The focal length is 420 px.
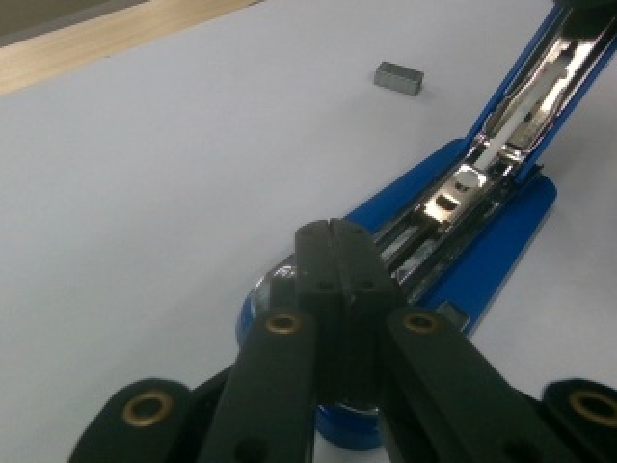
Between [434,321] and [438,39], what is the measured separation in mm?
245

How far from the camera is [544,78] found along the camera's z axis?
14.5 cm

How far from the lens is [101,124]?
0.193 meters

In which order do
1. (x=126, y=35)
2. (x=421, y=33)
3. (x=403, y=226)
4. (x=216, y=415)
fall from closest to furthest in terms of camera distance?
(x=216, y=415)
(x=403, y=226)
(x=421, y=33)
(x=126, y=35)

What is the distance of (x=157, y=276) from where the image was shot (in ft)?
0.466

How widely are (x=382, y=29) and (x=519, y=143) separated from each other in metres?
0.158

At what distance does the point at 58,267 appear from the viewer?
0.142m

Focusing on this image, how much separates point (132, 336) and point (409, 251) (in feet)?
0.292

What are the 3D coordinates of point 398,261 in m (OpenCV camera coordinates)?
(0.025, 0.008, 0.118)

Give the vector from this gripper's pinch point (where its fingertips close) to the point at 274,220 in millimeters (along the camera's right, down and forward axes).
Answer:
(-18, -11, 49)

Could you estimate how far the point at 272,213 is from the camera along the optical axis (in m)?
0.164

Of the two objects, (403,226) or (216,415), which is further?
(403,226)

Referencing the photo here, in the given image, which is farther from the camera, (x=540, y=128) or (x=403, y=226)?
(x=540, y=128)

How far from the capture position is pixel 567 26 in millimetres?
138

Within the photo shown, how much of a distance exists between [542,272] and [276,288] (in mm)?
109

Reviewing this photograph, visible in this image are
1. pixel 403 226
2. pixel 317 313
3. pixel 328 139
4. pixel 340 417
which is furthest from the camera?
pixel 328 139

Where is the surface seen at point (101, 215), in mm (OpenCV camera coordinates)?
(-81, -6, 158)

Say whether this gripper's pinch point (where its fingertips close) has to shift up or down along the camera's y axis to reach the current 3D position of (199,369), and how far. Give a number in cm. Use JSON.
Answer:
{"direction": "down", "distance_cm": 3.5}

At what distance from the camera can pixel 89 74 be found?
0.719ft

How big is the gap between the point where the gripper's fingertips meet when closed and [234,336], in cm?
4.2

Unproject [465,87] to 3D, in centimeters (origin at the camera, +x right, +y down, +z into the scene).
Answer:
(8.6, -7.9, 23.2)

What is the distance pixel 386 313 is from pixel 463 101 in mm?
181

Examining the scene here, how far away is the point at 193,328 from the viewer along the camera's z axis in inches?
5.15

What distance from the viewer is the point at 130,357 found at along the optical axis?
0.404 ft

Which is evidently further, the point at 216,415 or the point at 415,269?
the point at 415,269

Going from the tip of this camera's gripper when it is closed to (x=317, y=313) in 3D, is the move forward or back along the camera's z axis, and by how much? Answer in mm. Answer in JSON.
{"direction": "back", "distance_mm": 33}
